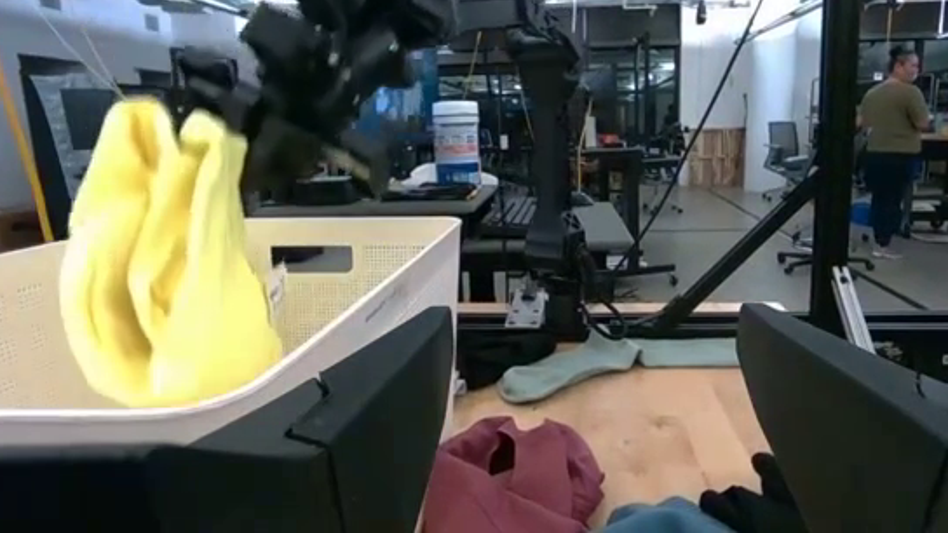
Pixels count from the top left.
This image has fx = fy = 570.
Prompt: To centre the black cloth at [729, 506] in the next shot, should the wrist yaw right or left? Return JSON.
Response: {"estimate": "right"}

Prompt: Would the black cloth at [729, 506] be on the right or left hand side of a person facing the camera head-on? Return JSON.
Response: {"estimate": "left"}

